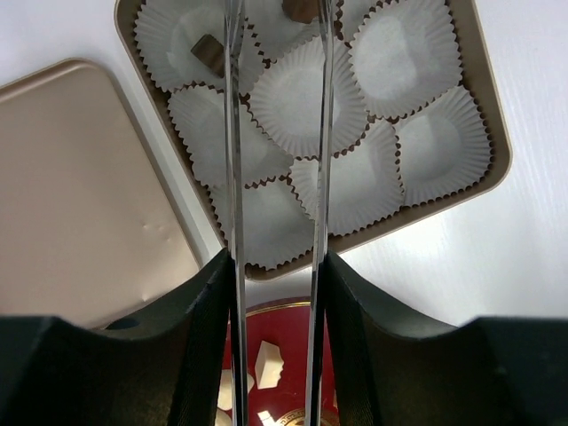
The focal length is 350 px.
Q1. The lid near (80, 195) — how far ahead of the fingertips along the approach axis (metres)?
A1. About 0.098 metres, forward only.

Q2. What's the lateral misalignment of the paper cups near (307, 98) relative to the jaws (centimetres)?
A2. For the paper cups near (307, 98): 2.0 centimetres right.

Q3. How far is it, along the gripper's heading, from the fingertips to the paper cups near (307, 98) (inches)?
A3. 5.3 inches along the approach axis.

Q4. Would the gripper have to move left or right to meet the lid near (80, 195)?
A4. The answer is left.

